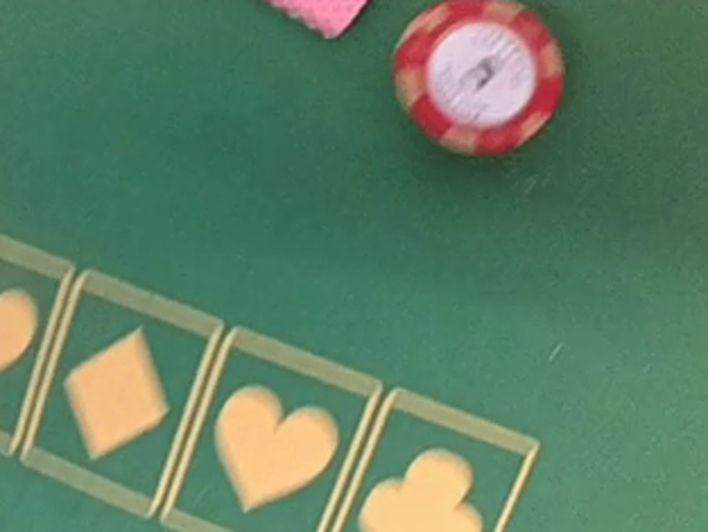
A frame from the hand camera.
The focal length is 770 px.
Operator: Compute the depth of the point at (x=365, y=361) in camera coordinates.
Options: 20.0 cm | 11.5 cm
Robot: 20.0 cm
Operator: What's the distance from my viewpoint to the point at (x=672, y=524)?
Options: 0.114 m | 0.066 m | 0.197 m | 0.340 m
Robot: 0.197 m
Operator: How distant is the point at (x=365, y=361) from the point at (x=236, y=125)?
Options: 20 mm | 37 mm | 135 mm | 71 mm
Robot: 71 mm
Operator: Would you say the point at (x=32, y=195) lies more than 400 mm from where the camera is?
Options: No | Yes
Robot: No
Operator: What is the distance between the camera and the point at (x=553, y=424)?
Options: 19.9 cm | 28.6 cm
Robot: 19.9 cm
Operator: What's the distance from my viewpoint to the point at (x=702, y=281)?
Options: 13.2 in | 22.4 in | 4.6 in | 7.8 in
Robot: 7.8 in
